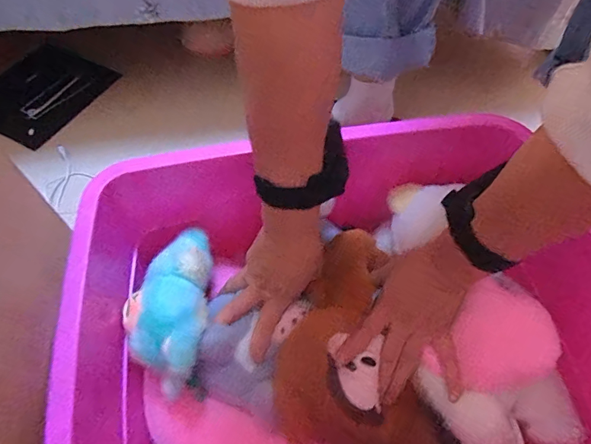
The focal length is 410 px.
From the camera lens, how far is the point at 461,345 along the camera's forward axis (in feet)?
1.386

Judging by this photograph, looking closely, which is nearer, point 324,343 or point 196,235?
point 324,343

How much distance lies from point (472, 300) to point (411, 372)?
3.82 inches

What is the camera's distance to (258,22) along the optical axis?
0.923 ft

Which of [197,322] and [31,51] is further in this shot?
[31,51]

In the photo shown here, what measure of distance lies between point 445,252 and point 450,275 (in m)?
0.024

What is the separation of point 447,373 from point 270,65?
1.089ft

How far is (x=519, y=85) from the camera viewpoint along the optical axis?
0.857 m

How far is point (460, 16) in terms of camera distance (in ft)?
2.232

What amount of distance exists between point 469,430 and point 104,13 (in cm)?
75.3

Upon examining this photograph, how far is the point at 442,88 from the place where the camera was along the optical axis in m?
0.920

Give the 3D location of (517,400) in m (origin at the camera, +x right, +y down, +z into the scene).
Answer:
(0.215, 0.173, 0.417)

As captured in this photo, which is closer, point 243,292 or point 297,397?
point 297,397

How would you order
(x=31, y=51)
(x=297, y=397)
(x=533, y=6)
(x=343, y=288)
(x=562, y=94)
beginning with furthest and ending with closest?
(x=31, y=51) > (x=533, y=6) > (x=343, y=288) > (x=297, y=397) > (x=562, y=94)

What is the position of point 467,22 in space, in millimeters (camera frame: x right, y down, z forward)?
(285, -330, 687)

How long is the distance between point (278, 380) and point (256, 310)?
0.083 m

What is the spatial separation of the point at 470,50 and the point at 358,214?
59.5 centimetres

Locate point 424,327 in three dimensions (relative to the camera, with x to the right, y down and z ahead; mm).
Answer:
(132, 109, 435)

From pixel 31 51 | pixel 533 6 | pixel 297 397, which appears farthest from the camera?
pixel 31 51

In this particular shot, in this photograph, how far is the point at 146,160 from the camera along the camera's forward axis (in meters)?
0.412

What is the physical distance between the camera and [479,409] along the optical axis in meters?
0.397

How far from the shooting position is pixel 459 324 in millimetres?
429

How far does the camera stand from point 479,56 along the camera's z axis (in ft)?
2.921
